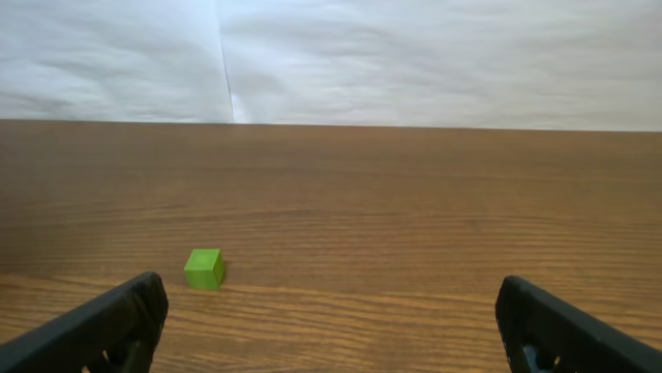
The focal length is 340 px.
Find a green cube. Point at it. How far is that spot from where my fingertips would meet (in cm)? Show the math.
Where the fingertips would meet: at (330, 294), depth ≈ 9.9 cm
Green cube: at (205, 267), depth ≈ 30.7 cm
Forward = object depth - fingertip depth = 30.7 - 9.9 = 20.8 cm
Right of the fingertips ≈ -11.3 cm
Down from the fingertips ≈ 4.0 cm
Distance = sqrt(forward^2 + right^2 + down^2) = sqrt(20.8^2 + (-11.3)^2 + 4.0^2) = 24.0 cm
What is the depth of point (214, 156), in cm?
53.8
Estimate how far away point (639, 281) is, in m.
0.319
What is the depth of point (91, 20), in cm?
56.5
